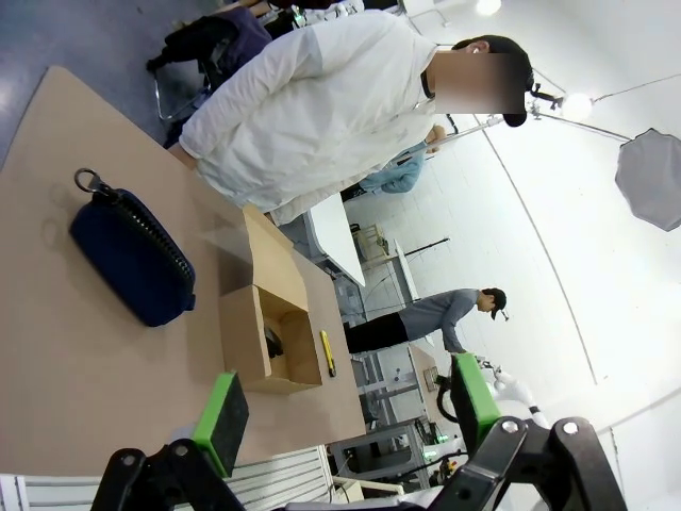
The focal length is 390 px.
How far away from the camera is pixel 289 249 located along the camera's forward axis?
3.240 feet

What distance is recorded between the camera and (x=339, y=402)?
1.103 m

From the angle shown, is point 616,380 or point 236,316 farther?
point 616,380

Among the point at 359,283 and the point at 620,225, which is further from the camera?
the point at 620,225

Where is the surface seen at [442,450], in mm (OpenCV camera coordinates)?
(700, 1327, 2414)

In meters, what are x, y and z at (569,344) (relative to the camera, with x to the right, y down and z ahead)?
(2.488, 0.911, 3.641)

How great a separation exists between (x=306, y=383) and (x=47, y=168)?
686 mm

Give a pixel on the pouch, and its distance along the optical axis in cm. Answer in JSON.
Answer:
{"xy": [132, 259], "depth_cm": 47.1}

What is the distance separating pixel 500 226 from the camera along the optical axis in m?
4.360

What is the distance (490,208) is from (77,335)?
466.7 centimetres

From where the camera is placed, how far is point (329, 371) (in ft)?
3.703

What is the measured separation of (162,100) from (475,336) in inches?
150.59

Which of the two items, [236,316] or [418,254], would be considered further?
[418,254]

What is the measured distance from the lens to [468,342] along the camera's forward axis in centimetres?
413.4

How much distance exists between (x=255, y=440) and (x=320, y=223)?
1.047 meters

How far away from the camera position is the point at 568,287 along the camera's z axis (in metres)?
3.836

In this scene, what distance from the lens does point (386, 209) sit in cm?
497.7

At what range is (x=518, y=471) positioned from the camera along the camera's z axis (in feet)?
0.317
